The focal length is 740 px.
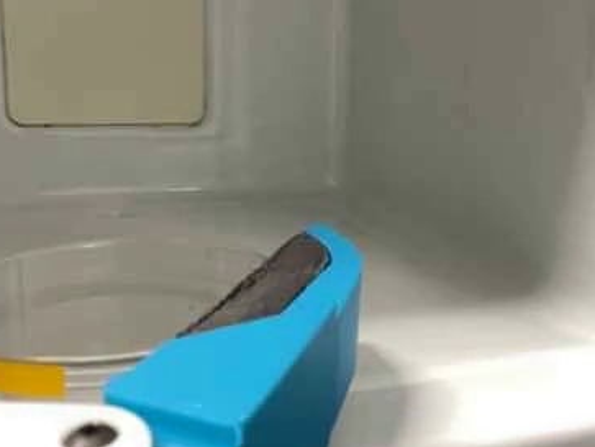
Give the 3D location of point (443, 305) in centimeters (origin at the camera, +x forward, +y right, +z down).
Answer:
(22.9, 4.5, 2.5)

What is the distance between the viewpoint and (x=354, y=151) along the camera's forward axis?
383mm

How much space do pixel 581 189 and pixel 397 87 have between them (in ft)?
0.43

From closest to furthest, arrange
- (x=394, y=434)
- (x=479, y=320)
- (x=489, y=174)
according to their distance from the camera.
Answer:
(x=394, y=434)
(x=479, y=320)
(x=489, y=174)

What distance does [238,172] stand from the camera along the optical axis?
1.251ft

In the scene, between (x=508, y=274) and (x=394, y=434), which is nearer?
(x=394, y=434)

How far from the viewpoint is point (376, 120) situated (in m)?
0.36

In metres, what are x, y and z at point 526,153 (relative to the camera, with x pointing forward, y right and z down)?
(0.249, 0.078, -0.024)

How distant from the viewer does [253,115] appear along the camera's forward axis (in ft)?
1.23

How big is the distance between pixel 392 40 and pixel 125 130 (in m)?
0.14

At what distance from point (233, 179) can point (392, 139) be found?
88 mm

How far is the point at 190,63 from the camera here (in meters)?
0.36

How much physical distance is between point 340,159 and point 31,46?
0.16m

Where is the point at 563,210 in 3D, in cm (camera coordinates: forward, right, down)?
(23.3, 8.4, -0.4)

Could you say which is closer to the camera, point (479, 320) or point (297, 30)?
point (479, 320)

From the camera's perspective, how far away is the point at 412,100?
1.064ft

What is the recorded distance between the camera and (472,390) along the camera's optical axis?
0.589ft

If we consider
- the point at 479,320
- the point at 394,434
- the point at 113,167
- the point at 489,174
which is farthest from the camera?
the point at 113,167

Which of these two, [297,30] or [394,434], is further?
[297,30]

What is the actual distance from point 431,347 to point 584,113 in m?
0.09

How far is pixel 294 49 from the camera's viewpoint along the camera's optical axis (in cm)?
37.2

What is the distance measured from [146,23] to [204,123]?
0.06m

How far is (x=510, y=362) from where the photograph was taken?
7.60 inches
